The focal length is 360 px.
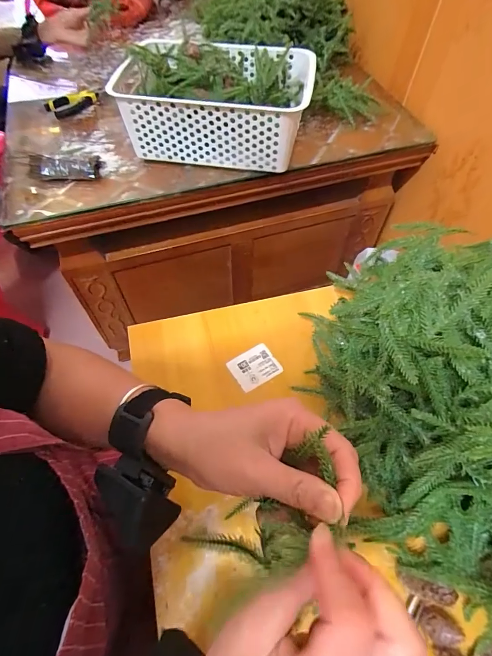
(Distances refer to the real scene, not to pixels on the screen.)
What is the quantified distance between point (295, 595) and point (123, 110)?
25.62 inches

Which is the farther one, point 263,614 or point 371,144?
point 371,144

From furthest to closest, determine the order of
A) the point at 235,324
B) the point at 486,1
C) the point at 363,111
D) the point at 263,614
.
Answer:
the point at 363,111, the point at 486,1, the point at 235,324, the point at 263,614

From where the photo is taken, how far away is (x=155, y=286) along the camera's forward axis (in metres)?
0.795

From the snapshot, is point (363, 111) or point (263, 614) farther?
point (363, 111)

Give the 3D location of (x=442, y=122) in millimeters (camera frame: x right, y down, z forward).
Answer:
(368, -386, 681)

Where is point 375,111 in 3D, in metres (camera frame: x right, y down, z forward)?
(0.260, -0.434, 0.725)

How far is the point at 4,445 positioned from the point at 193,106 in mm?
519

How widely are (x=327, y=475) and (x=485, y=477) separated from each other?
16.9cm

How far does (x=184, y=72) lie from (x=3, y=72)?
662 mm

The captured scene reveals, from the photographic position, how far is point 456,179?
26.66 inches

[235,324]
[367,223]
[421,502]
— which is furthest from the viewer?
[367,223]

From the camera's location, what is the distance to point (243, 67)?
660 millimetres

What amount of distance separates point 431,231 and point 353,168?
0.999 ft

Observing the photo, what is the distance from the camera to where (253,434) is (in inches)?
8.30

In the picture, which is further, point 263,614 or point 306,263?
point 306,263

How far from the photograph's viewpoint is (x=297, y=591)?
6.81 inches

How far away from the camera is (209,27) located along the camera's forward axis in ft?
2.729

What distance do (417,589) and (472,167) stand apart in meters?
0.650

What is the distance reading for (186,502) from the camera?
38.2 cm

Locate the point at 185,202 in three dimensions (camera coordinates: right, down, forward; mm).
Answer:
(-106, -219, 623)

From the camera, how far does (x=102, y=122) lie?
711 millimetres

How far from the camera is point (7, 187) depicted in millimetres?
609
